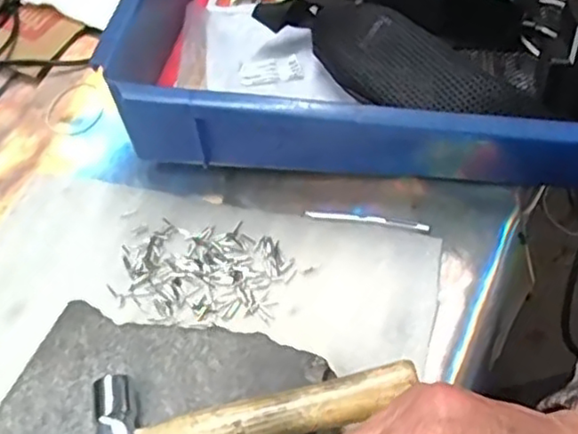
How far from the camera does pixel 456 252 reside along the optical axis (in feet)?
1.396

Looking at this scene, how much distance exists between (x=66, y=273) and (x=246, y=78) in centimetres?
19.3

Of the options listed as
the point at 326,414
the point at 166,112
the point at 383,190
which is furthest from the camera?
the point at 383,190

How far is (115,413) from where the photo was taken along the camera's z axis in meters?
0.318

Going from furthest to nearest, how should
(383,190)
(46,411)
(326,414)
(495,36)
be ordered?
(495,36) → (383,190) → (46,411) → (326,414)

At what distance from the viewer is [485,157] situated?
42.2cm

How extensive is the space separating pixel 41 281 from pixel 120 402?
0.158m

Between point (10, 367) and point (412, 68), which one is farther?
point (412, 68)

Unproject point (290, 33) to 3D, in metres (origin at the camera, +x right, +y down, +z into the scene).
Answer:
(0.002, -0.151, 0.532)

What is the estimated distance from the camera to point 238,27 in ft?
1.835

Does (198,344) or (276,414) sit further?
(198,344)

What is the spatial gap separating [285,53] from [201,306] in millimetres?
232

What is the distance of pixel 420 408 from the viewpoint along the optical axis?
0.725 ft

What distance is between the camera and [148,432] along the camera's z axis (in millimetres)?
315

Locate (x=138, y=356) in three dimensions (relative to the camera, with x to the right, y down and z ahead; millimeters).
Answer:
(-76, 71, 352)

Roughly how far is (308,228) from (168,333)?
131mm

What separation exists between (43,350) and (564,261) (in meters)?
0.874

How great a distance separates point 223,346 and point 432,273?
145 mm

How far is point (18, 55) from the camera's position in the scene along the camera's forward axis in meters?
0.558

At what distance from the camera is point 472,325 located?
1.315 feet

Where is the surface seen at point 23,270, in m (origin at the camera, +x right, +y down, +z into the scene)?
(-0.172, 0.035, 0.456)

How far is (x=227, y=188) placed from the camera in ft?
1.570

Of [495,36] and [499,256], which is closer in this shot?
[499,256]
